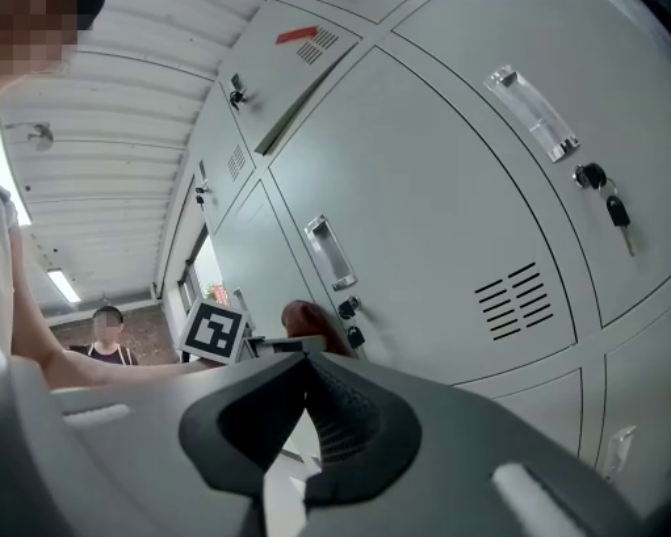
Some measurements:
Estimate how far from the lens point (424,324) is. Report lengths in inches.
Roughly 8.6 in
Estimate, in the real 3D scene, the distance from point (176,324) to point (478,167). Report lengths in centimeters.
Roughly 457.9 cm
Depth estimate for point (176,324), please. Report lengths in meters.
Roughly 3.132 m
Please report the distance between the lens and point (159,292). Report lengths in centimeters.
Roughly 328.6 cm
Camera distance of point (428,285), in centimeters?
Roughly 21.1 cm
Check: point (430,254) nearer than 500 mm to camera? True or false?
True
